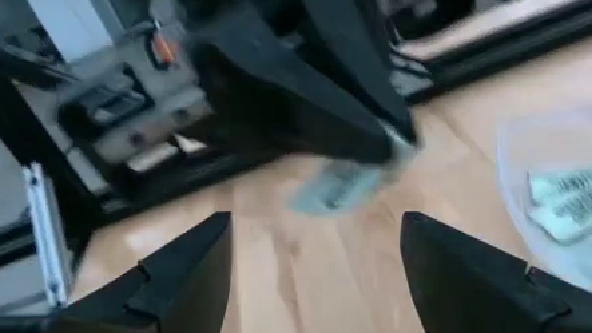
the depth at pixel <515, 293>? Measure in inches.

2.6 inches

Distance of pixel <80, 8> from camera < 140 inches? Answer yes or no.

no

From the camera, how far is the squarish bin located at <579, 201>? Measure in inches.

12.1 inches

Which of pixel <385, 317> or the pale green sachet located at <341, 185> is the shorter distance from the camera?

the pale green sachet located at <341, 185>

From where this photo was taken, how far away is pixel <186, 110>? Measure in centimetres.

17.3 centimetres

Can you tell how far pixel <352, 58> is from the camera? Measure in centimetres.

13.9 centimetres

